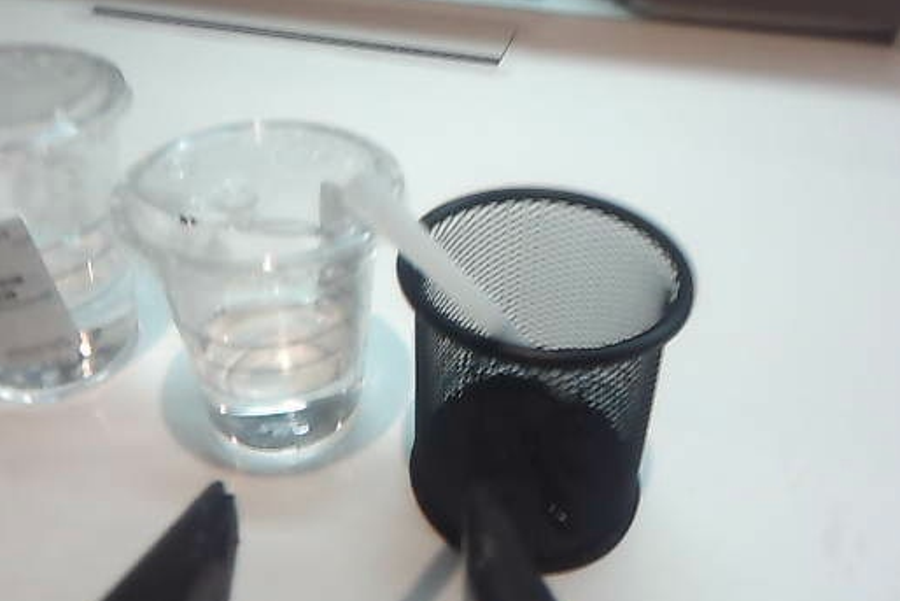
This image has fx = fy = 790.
Operator: How far away from the viewer does the labelled lidded cup near [0, 226] sit?
A. 58 inches
B. 19 inches
C. 11 inches
D. 33 inches
Robot: C.
Operator: Work out how far left or right the labelled lidded cup near [0, 226] is from the claw.
A. right 5 inches
B. left 5 inches
Robot: B.
